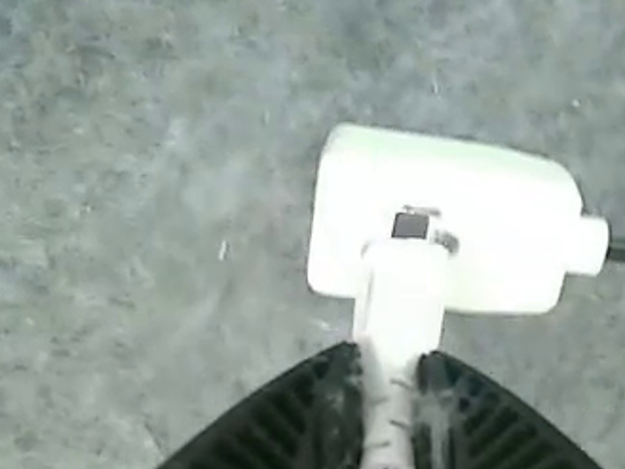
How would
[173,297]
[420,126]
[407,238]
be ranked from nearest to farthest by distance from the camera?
[407,238]
[420,126]
[173,297]

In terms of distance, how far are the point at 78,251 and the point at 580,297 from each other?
10.7cm

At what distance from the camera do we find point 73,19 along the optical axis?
6.61 inches

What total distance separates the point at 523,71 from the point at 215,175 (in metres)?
0.065

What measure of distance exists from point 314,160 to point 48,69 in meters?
0.052

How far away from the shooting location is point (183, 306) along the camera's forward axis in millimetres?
194

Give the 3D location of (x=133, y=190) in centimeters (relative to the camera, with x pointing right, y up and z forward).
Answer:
(-3.6, 0.9, 18.2)

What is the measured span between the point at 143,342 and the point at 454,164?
0.088 meters

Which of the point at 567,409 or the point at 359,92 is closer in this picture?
the point at 359,92

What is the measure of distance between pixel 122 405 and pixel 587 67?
12.9cm

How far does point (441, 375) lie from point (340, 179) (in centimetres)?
4.1

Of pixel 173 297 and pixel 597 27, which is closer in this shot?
pixel 597 27

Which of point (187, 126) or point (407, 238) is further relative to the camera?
point (187, 126)

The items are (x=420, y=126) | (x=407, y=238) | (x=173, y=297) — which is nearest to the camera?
(x=407, y=238)

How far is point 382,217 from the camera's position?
15.0 centimetres

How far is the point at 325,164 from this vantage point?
5.89 inches

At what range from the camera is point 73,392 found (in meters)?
0.207

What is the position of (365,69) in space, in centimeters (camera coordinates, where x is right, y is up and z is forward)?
(1.0, 3.2, 16.5)

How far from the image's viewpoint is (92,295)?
19.5cm

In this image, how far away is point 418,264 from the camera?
0.461ft

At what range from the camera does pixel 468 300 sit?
0.160 meters

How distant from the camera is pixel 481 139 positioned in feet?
0.550

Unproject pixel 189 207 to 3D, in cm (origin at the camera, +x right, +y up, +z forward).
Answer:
(-2.5, 0.5, 18.3)
